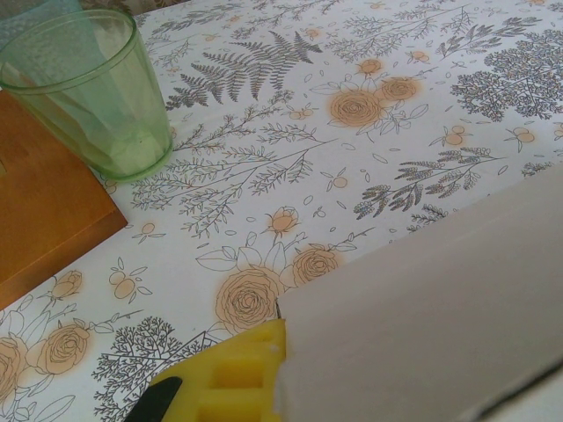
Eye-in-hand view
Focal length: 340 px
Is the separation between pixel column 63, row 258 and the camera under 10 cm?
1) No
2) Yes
1) No
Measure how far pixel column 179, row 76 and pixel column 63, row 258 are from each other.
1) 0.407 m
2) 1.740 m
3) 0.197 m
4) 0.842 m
3) 0.197 m
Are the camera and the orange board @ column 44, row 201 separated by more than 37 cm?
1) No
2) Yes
1) No
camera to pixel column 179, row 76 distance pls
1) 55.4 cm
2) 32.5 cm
2) 32.5 cm
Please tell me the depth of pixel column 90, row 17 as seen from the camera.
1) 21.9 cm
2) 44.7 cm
1) 21.9 cm
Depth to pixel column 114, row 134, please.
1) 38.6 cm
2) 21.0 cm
2) 21.0 cm
